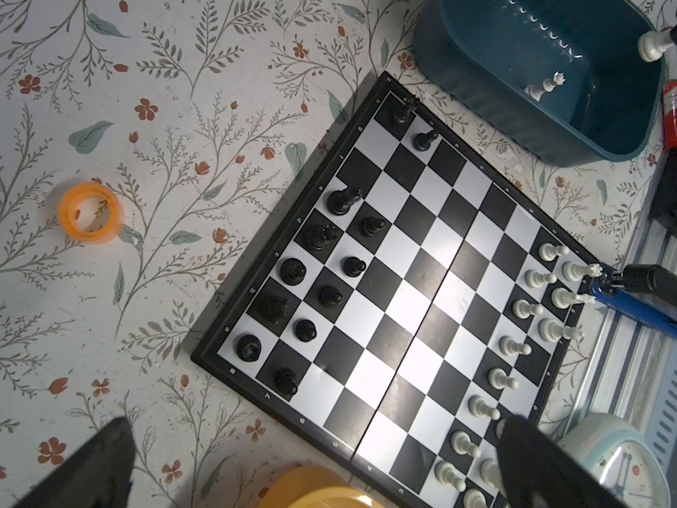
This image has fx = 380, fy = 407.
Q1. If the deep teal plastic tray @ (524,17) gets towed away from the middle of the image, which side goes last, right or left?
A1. Left

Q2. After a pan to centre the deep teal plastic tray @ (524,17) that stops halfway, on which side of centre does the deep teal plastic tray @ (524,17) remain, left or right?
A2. Right

